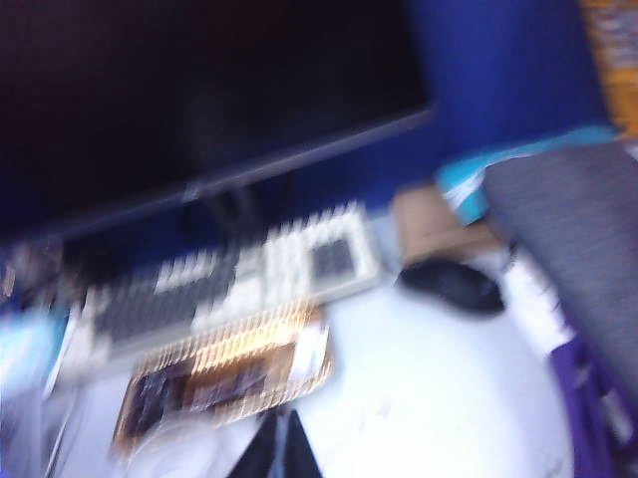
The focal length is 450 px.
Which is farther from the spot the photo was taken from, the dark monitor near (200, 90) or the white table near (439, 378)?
dark monitor
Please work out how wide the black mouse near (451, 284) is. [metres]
0.047
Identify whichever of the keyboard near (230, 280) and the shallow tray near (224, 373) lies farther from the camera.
keyboard
